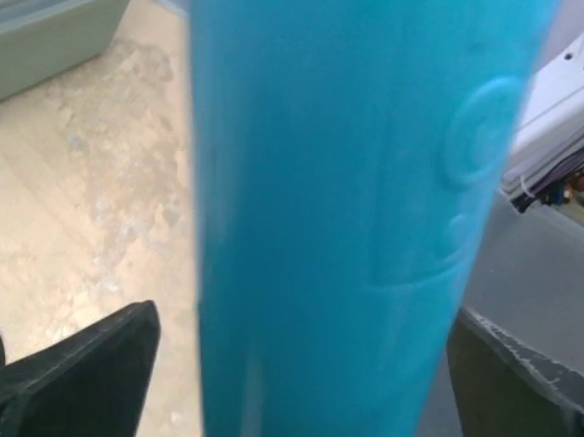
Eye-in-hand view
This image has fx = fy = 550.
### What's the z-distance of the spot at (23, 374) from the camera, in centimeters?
9.5

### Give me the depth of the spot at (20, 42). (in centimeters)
44.6

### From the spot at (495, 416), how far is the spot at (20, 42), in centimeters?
46.0

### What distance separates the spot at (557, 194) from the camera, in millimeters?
821

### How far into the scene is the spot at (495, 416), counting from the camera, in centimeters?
10.3

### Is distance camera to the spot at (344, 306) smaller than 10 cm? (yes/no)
Yes.

